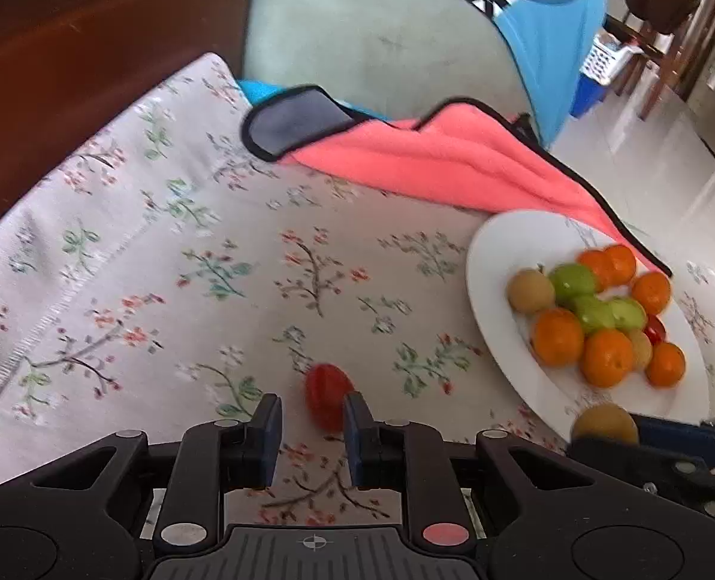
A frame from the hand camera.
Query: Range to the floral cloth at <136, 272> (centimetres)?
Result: 21.1 cm
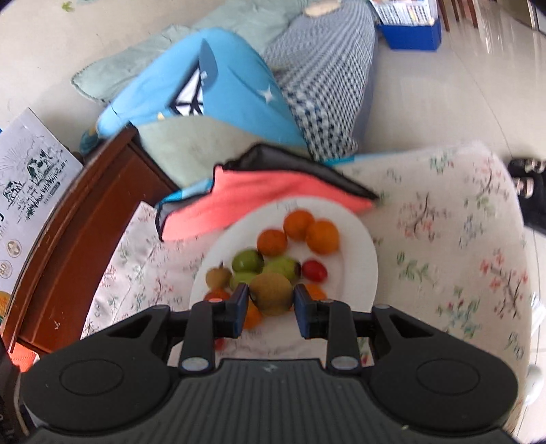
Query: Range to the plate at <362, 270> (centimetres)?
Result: 20.3 cm
